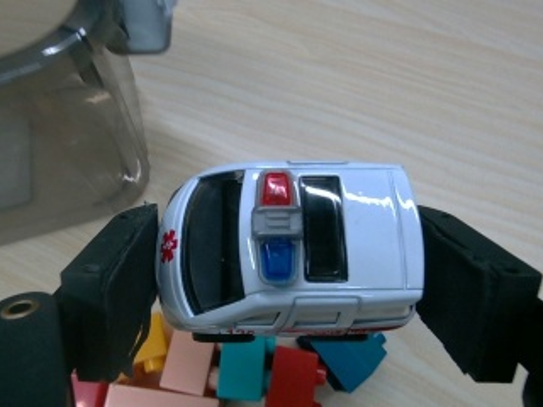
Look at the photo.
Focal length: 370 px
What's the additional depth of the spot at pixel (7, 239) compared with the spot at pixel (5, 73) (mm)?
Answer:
approximately 109 mm
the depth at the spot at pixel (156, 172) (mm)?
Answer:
approximately 236 mm
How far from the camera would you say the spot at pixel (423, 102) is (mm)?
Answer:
approximately 265 mm
